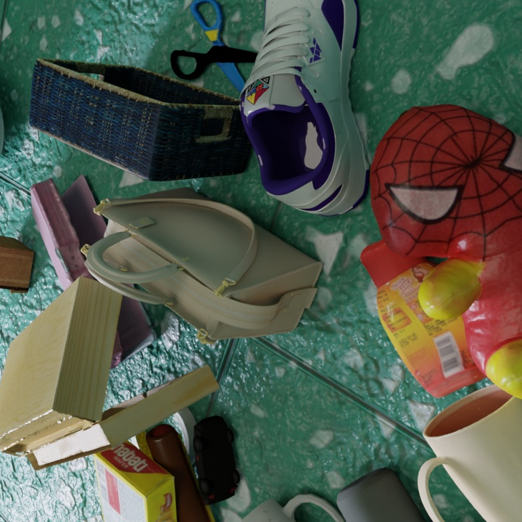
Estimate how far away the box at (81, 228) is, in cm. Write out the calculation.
Edge pixels: (48, 178), (128, 357)
Physical span ≈ 23.9 cm
Span in pixels = √((128 − 48)² + (357 − 178)²) = 196 px
Focal length ≈ 670 px
Distance from the camera = focal length × physical span ÷ span in pixels = 670 × 23.9 ÷ 196 = 81.7 cm
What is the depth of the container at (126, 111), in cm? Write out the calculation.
Edge pixels: (31, 86), (251, 156)
Physical span ≈ 22.8 cm
Span in pixels = √((251 − 31)² + (156 − 86)²) = 231 px
Distance from the camera = focal length × physical span ÷ span in pixels = 670 × 22.8 ÷ 231 = 66.1 cm
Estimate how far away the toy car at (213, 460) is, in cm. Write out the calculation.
Edge pixels: (210, 417), (222, 501)
Physical span ≈ 9.1 cm
Span in pixels = √((222 − 210)² + (501 − 417)²) = 85 px
Distance from the camera = focal length × physical span ÷ span in pixels = 670 × 9.1 ÷ 85 = 71.7 cm
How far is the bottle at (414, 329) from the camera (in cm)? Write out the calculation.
Edge pixels: (381, 241), (456, 391)
Physical span ≈ 13.6 cm
Span in pixels = √((456 − 381)² + (391 − 241)²) = 168 px
Distance from the camera = focal length × physical span ÷ span in pixels = 670 × 13.6 ÷ 168 = 54.2 cm
